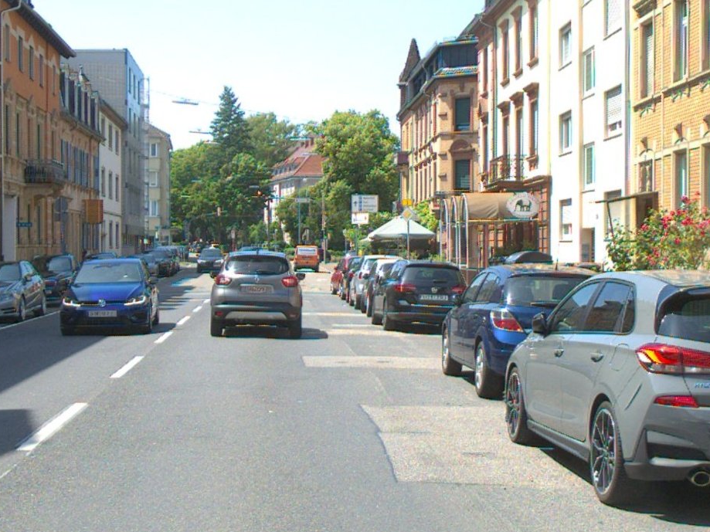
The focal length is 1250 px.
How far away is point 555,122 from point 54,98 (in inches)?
1045

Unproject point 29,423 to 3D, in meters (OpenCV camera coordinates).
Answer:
(-3.00, 1.39, 11.39)

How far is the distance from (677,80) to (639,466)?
22.8 m

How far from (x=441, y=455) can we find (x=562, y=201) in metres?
32.9

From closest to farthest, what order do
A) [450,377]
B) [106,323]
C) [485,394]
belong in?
[485,394] → [450,377] → [106,323]

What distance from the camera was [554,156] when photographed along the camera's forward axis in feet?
141

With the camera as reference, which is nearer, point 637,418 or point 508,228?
point 637,418

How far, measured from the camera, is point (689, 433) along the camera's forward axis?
24.4 ft

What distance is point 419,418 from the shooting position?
40.4 ft

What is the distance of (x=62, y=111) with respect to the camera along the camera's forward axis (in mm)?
60018

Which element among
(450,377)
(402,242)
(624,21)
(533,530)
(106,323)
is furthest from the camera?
(402,242)

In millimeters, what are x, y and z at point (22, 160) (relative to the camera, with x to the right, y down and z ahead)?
(-13782, -4176, 51177)

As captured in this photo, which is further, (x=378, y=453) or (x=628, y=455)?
(x=378, y=453)

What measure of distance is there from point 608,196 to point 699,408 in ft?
95.8

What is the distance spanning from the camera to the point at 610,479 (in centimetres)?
808

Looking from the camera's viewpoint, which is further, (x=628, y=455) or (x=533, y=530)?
(x=628, y=455)

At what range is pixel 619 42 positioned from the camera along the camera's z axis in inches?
1352

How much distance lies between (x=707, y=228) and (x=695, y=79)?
19.5 ft

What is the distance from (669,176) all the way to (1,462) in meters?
23.0

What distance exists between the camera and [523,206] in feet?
145

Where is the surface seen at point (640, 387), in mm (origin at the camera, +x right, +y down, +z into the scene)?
(1726, 703, 7653)

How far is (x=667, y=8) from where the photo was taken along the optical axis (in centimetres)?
2957

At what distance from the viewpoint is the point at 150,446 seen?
1007cm
